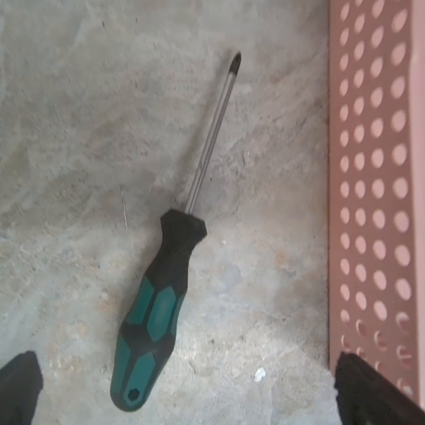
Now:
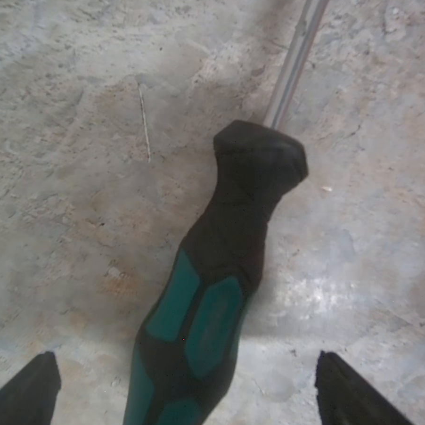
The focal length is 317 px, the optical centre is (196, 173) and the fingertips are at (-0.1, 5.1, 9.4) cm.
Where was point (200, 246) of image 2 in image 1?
[154, 271]
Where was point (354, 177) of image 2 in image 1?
[237, 236]
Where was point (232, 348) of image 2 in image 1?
[173, 327]
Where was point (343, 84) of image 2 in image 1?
[226, 187]
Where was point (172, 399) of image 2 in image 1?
[140, 355]
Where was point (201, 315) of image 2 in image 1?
[156, 308]
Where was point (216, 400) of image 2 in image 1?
[165, 360]
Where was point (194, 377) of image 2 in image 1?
[152, 341]
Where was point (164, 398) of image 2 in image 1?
[136, 355]
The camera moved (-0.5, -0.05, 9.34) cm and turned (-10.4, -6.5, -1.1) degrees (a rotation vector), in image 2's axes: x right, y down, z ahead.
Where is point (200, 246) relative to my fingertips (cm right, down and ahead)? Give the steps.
Match in image 1: (154, 271)
Lens distortion: small, but non-square pixels can throw off triangulation
Depth ≈ 8.9 cm
Right of the camera = (x − centre x) × depth / focal length = (200 − 196) × 8.9 / 317 = 0.1 cm
Down from the camera = (y − centre y) × depth / focal length = (246 − 173) × 8.9 / 317 = 2.0 cm
From the fingertips = (right, down, depth) − fingertips = (0.1, 2.0, 8.9) − (-0.1, 5.1, 9.4) = (0.2, -3.1, -0.5) cm
If I closed now, would that point be between the fingertips? no
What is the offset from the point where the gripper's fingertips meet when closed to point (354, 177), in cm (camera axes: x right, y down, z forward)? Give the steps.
Match in image 1: (237, 236)
Lens distortion: small
With the camera's turn undone = (237, 236) rotated by (10.4, 6.5, 1.1) degrees = (272, 179)
Parallax in x = 272 − 354 = -82 px
Pixels from centre = 272 − 196 = 76 px
Depth = (focal length × move right − pixels from centre × move ahead) / parallax = (317 × (-0.5) − 76 × 9.34) / (-82) = (-158.5 − 709.84) / (-82) = -868.34 / (-82) = 10.6 cm
Right of the camera = (x − centre x) × depth / focal length = (354 − 196) × 10.6 / 317 = 5.3 cm
Down from the camera = (y − centre y) × depth / focal length = (177 − 173) × 10.6 / 317 = 0.1 cm
From the fingertips = (right, down, depth) − fingertips = (5.3, 0.1, 10.6) − (-0.1, 5.1, 9.4) = (5.4, -5.0, 1.2) cm
If I closed now, would that point be between the fingertips? no
